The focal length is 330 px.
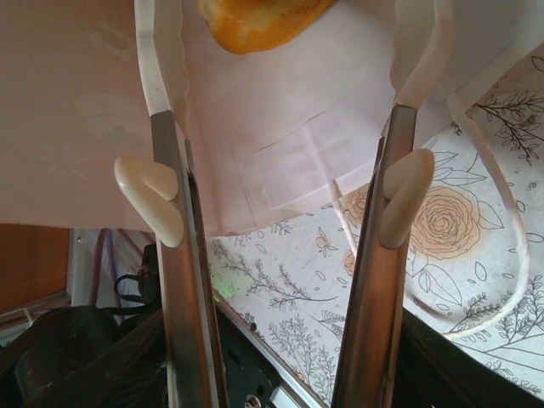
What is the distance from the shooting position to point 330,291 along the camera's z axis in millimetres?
225

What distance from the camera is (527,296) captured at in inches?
6.02

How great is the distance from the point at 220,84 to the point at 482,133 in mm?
174

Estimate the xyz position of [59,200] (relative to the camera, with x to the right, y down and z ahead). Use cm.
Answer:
(-9.3, -0.3, 14.2)

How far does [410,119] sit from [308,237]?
148 mm

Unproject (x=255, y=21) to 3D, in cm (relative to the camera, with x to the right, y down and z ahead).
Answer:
(-1.0, -9.9, 17.5)

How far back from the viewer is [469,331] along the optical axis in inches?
6.73

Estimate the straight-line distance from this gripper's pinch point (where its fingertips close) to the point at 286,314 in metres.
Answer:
0.167

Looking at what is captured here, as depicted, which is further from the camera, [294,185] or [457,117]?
[294,185]

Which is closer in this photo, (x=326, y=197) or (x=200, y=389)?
(x=200, y=389)

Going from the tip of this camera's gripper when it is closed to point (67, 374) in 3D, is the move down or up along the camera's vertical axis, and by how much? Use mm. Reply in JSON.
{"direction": "down", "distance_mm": 73}

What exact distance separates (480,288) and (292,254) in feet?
0.390

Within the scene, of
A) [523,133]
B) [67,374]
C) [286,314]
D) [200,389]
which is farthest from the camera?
[286,314]

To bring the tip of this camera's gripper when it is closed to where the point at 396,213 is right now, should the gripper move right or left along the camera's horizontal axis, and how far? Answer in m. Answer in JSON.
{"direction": "right", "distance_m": 0.025}

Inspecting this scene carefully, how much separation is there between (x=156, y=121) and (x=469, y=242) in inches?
6.14

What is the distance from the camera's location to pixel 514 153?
0.149 m

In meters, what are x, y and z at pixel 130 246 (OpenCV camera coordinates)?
(-0.174, 0.047, 0.401)

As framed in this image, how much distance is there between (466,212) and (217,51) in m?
0.197

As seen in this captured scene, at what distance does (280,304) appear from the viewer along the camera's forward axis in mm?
258

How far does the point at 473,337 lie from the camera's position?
17.1 cm

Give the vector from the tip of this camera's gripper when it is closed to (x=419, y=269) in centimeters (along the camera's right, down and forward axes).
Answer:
(8.0, 0.2, 8.8)

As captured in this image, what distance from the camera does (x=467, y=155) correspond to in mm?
161

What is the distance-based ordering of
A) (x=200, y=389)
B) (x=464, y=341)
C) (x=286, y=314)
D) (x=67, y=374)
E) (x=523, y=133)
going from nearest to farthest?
(x=200, y=389) < (x=523, y=133) < (x=464, y=341) < (x=67, y=374) < (x=286, y=314)

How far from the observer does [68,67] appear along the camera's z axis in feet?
0.548

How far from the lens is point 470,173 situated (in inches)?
6.34

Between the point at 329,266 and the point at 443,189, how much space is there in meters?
0.088

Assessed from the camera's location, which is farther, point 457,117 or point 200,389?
point 457,117
